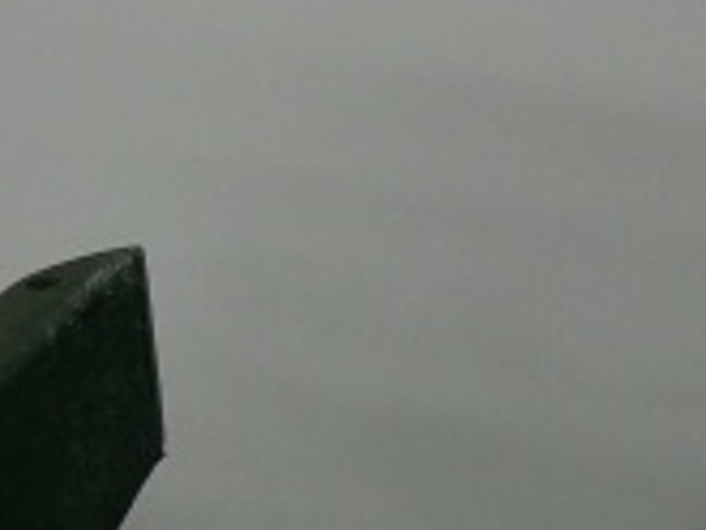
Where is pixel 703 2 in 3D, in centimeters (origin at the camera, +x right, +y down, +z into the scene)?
(6.8, -5.1, 17.1)

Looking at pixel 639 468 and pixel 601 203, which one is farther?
pixel 601 203

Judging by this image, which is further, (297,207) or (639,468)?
(297,207)

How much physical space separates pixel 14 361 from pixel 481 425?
0.072m

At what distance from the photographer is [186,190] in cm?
15.5

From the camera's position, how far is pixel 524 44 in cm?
16.8

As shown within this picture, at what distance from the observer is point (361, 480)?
0.126 m

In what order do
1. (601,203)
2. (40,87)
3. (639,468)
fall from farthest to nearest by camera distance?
(40,87), (601,203), (639,468)

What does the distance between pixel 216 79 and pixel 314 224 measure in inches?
1.48

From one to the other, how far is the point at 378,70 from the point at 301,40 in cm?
1.6

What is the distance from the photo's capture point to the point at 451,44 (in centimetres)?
16.9

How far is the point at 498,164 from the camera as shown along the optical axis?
15.3 centimetres

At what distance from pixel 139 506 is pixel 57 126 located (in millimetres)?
71

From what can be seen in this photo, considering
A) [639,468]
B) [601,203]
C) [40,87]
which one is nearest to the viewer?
[639,468]

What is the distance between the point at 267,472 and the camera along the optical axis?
12.8 cm

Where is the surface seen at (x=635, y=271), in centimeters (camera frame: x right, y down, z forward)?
(4.4, 0.1, 13.9)

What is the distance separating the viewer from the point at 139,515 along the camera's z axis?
0.412ft

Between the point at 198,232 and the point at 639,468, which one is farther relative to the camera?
the point at 198,232

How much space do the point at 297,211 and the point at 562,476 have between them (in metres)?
0.059

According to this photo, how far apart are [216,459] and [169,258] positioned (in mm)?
34

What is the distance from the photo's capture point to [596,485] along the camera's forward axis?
12.2 cm

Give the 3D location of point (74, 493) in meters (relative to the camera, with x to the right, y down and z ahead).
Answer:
(-0.022, 0.019, 0.081)

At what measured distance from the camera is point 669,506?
119mm
